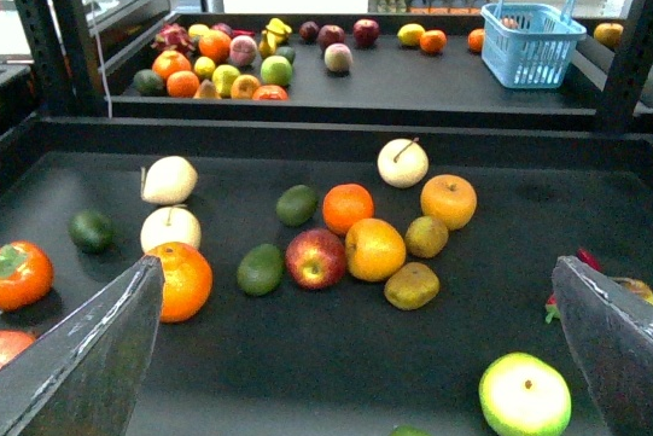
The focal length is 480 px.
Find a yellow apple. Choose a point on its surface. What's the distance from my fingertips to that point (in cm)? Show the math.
Where the fingertips would meet: pixel (352, 274), depth ≈ 10.0 cm
Yellow apple: pixel (448, 199), depth ≈ 75.2 cm
Forward = object depth − fingertip depth = 75.2 − 10.0 = 65.2 cm
Right of the fingertips ≈ 20.0 cm
Down from the fingertips ≈ 2.9 cm
Distance = √(forward² + right² + down²) = √(65.2² + 20.0² + 2.9²) = 68.3 cm
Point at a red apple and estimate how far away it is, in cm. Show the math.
Location: (315, 257)
Edge pixels: (315, 228), (315, 289)
Span in the image = 289 − 228 = 61 px
Real span ≈ 8.0 cm
Depth = focal length × real span / span in the image = 480 × 8.0 / 61 = 63.0 cm
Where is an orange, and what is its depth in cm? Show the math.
Location: (349, 207)
Edge pixels: (324, 221), (368, 191)
Span in the image = √((368 − 324)² + (221 − 191)²) = 53 px
Real span ≈ 8.3 cm
Depth = focal length × real span / span in the image = 480 × 8.3 / 53 = 75.2 cm
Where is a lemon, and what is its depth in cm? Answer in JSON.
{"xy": [410, 35], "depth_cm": 156.3}
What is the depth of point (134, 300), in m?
0.085
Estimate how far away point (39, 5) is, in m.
0.870
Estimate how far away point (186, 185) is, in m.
0.812
